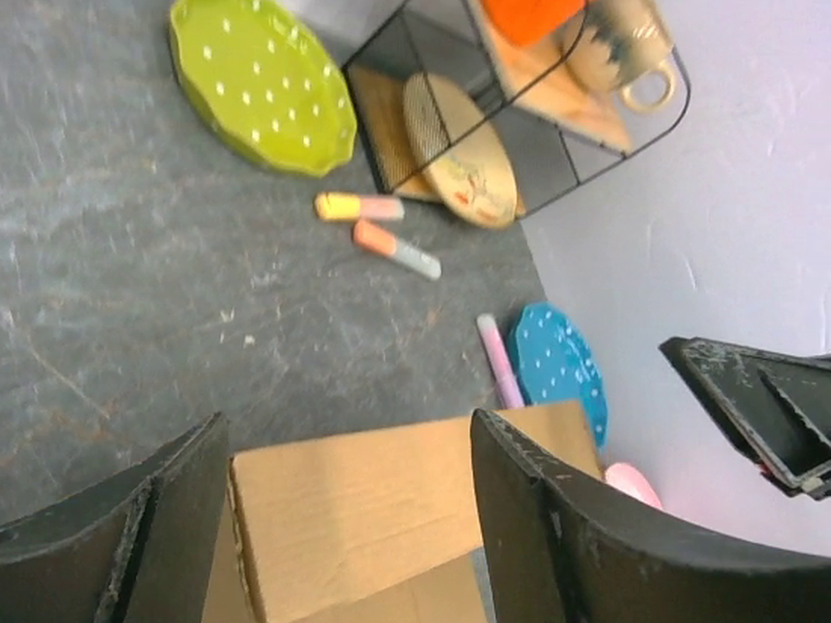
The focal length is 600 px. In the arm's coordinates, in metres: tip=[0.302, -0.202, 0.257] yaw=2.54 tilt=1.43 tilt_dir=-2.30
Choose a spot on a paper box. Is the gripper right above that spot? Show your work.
Paper box: pixel (345, 602)
Where the gripper would land: (56, 555)
Error right in the picture ≈ 0.051 m
Error up in the picture ≈ -0.033 m
Picture right, in the arm's axes = (cos(yaw), sin(yaw)) = (cos(2.54), sin(2.54)) = (-0.824, 0.566)
Picture up, in the arm's axes = (-sin(yaw), cos(yaw)) = (-0.566, -0.824)
Move = error right · picture right + error up · picture up = 0.051 · (-0.824, 0.566) + (-0.033) · (-0.566, -0.824) = (-0.023, 0.056) m
Target = tip + move = (0.302, -0.202) + (-0.023, 0.056) = (0.279, -0.146) m
Distance to move = √((-0.023)² + 0.056²) = 0.061 m
Lined up (within 0.02 m)? 0.061 ≥ 0.02, so no
